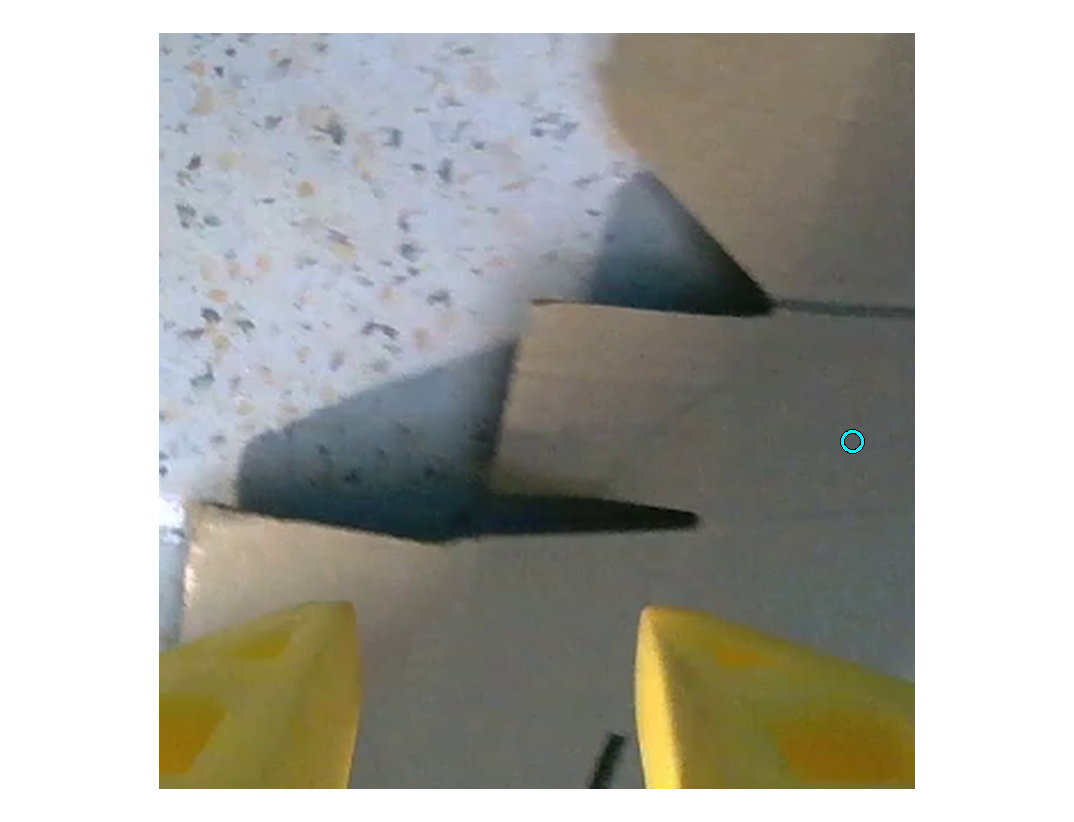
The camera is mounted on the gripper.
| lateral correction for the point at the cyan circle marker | right |
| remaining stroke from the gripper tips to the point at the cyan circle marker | 3.6 in |
